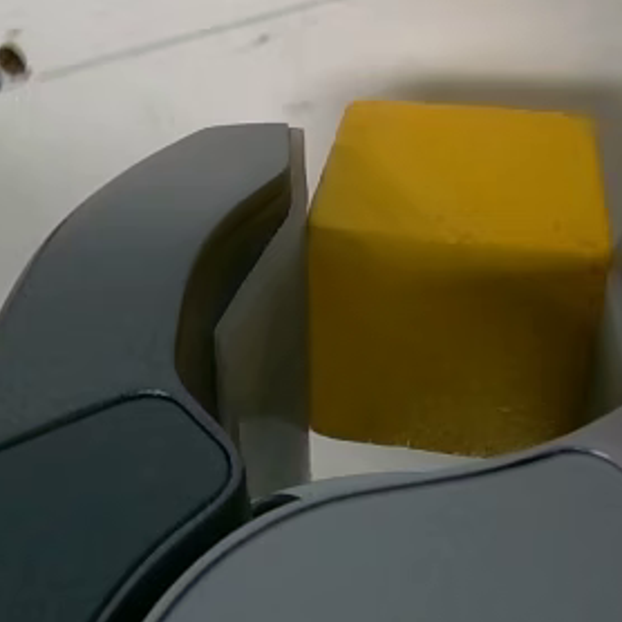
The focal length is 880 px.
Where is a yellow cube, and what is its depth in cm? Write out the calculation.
Pixel: (459, 278)
Edge pixels: (309, 271), (604, 287)
Apparent span = √((604 − 309)² + (287 − 271)²) = 295 px
True span ≈ 3.5 cm
Distance = focal length × true span ÷ apparent span = 880 × 3.5 ÷ 295 = 10.4 cm
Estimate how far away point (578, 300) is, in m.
0.102
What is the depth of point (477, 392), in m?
0.110
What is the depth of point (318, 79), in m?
0.170
